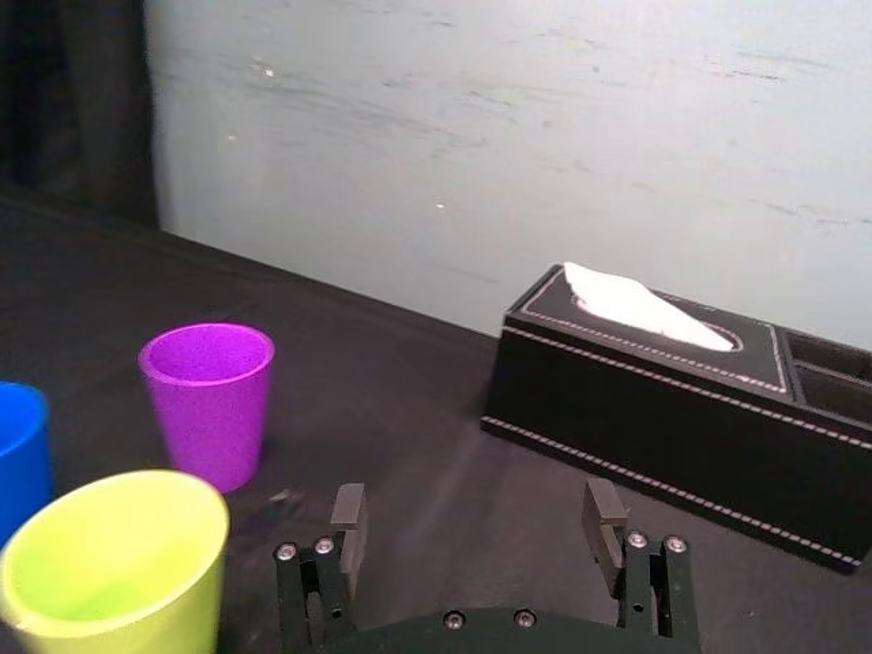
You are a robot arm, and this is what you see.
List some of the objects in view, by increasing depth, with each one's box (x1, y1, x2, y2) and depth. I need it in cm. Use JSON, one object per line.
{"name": "yellow cup", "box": [0, 470, 229, 654], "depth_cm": 20.9}
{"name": "blue cup", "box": [0, 382, 52, 548], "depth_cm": 21.2}
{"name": "purple cup", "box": [139, 323, 274, 493], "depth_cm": 25.8}
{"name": "black tissue box", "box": [481, 266, 872, 572], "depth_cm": 30.1}
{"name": "white tissue", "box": [564, 262, 733, 352], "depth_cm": 36.7}

